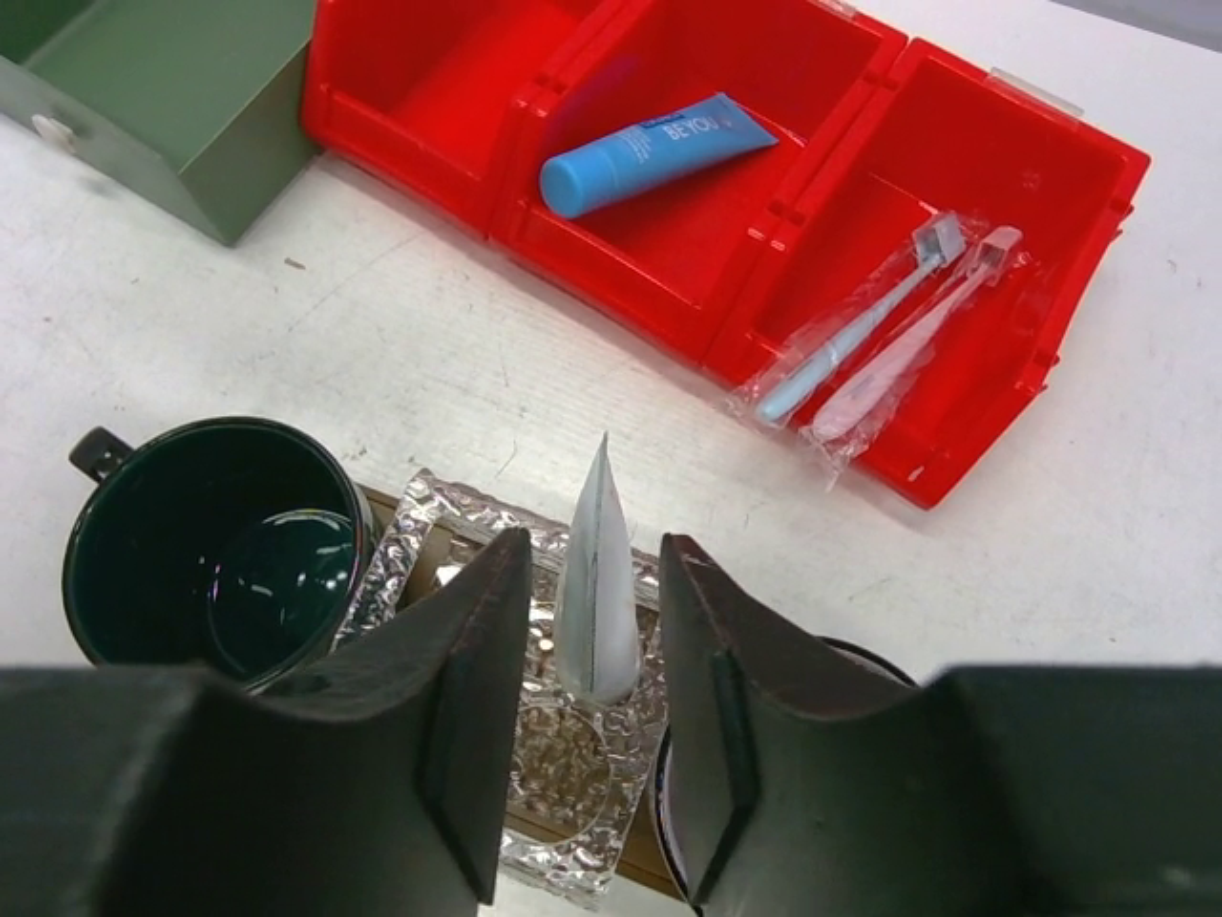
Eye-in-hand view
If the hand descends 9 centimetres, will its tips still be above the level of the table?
yes
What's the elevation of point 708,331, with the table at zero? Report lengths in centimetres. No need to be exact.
roughly 4 centimetres
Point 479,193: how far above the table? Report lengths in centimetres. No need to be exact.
roughly 4 centimetres
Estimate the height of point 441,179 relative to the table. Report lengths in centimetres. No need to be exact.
roughly 4 centimetres
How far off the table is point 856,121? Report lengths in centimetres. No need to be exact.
roughly 8 centimetres
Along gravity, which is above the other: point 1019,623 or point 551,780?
point 551,780
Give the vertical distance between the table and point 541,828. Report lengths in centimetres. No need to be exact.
roughly 11 centimetres
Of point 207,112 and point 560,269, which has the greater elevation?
point 560,269
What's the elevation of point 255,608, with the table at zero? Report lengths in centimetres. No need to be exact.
roughly 3 centimetres
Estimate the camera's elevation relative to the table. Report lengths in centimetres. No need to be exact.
roughly 34 centimetres
